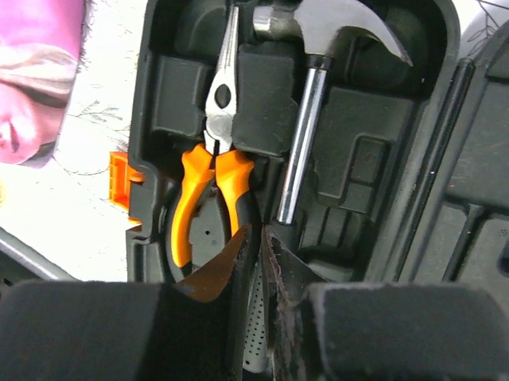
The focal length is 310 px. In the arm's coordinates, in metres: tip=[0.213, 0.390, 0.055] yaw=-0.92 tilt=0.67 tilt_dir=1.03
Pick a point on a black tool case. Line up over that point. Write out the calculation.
Black tool case: pixel (403, 200)
Going straight down, the gripper lands at: (274, 209)
Offset right in the image ≈ 0.066 m
Offset up in the image ≈ 0.016 m
Image right, in the arm's axes = (cos(yaw), sin(yaw)) = (cos(-0.92), sin(-0.92)) = (0.606, -0.796)
Image up, in the arm's axes = (-sin(yaw), cos(yaw)) = (0.796, 0.606)
Move = offset right × image right + offset up × image up = 0.066 × (0.606, -0.796) + 0.016 × (0.796, 0.606) = (0.053, -0.043) m
Goal = tip + move = (0.213, 0.390) + (0.053, -0.043) = (0.266, 0.347) m
Length of the move = √(0.053² + (-0.043)²) = 0.068 m
Lined up before moving (within 0.02 m)? 0.068 ≥ 0.02, so no
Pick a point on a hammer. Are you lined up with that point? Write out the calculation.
Hammer: pixel (319, 21)
Going straight down, the gripper lands at: (274, 209)
Offset right in the image ≈ 0.025 m
Offset up in the image ≈ 0.092 m
Image right, in the arm's axes = (cos(yaw), sin(yaw)) = (cos(-0.92), sin(-0.92)) = (0.606, -0.796)
Image up, in the arm's axes = (-sin(yaw), cos(yaw)) = (0.796, 0.606)
Move = offset right × image right + offset up × image up = 0.025 × (0.606, -0.796) + 0.092 × (0.796, 0.606) = (0.088, 0.036) m
Goal = tip + move = (0.213, 0.390) + (0.088, 0.036) = (0.301, 0.426) m
Length of the move = √(0.088² + 0.036²) = 0.095 m
Lined up (within 0.02 m)? 0.095 ≥ 0.02, so no
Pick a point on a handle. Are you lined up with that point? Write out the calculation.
Handle: pixel (196, 160)
Going straight down, the gripper lands at: (274, 209)
Offset right in the image ≈ -0.040 m
Offset up in the image ≈ 0.029 m
Image right, in the arm's axes = (cos(yaw), sin(yaw)) = (cos(-0.92), sin(-0.92)) = (0.606, -0.796)
Image up, in the arm's axes = (-sin(yaw), cos(yaw)) = (0.796, 0.606)
Move = offset right × image right + offset up × image up = -0.040 × (0.606, -0.796) + 0.029 × (0.796, 0.606) = (-0.001, 0.049) m
Goal = tip + move = (0.213, 0.390) + (-0.001, 0.049) = (0.212, 0.439) m
Length of the move = √((-0.001)² + 0.049²) = 0.049 m
Lined up (within 0.02 m)? 0.049 ≥ 0.02, so no
